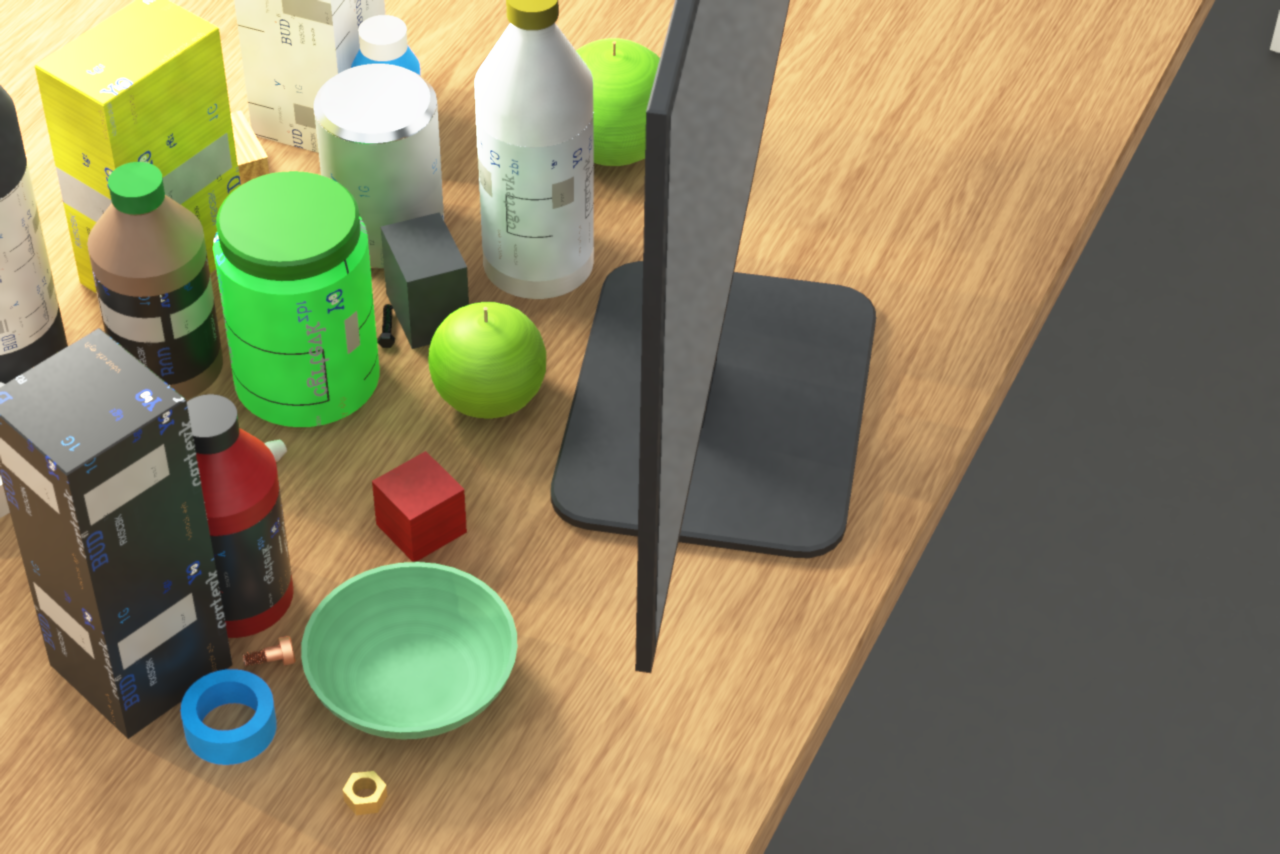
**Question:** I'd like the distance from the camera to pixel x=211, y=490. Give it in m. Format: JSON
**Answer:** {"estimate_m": 1.26}

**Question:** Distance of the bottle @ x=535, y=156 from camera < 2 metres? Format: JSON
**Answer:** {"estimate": true}

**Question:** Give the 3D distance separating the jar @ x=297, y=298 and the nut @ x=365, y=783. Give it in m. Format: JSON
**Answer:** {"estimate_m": 0.28}

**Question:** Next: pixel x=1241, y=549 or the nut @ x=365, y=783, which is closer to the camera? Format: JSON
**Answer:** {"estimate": "nut @ x=365, y=783"}

